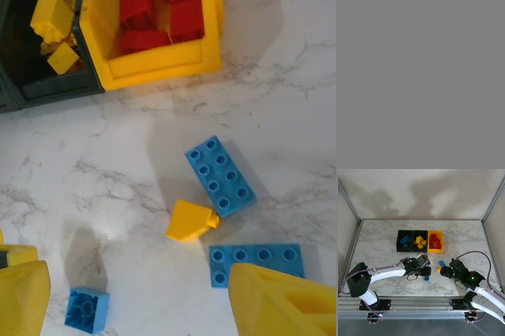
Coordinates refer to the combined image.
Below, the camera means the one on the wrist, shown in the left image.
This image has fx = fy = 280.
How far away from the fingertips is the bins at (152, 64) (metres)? about 0.214 metres
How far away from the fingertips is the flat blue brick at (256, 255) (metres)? about 0.135 metres
